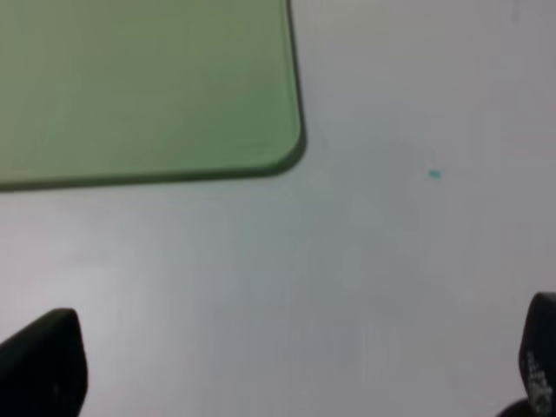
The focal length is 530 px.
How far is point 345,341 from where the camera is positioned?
0.347 m

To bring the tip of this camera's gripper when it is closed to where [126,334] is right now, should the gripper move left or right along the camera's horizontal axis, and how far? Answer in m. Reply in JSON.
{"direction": "left", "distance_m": 0.037}

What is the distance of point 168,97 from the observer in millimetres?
406

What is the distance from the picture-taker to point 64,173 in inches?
14.94

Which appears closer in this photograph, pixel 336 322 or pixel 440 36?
pixel 336 322

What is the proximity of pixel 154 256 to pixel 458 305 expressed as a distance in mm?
209

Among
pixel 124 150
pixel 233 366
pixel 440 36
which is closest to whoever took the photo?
pixel 233 366

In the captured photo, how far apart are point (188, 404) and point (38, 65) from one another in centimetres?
27.9

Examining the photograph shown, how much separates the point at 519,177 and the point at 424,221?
82 mm

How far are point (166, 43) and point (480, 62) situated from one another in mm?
253

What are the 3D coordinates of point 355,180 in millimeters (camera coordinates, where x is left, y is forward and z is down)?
(-54, 388, -23)

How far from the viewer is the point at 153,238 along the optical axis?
0.367 metres

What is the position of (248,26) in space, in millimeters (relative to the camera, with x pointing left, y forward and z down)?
(27, 433, -151)

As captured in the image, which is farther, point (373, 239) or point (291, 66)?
point (291, 66)

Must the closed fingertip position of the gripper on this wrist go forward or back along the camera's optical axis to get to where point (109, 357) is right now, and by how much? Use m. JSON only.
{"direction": "back", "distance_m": 0.020}

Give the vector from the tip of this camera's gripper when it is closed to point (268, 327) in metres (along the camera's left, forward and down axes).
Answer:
(0.012, 0.225, 0.047)

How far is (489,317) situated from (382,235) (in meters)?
0.266

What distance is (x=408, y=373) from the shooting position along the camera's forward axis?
1.121ft

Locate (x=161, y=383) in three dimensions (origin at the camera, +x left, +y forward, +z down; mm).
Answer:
(76, 334, 109)

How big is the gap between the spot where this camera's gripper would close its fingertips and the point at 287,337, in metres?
0.229

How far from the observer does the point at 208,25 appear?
16.99 inches

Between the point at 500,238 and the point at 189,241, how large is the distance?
0.219 metres

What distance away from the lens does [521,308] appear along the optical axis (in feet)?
1.175

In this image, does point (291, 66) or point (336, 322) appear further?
point (291, 66)

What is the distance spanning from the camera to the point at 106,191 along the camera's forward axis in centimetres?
37.9

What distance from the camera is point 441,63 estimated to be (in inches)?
16.83

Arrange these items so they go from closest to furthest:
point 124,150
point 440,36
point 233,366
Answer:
1. point 233,366
2. point 124,150
3. point 440,36
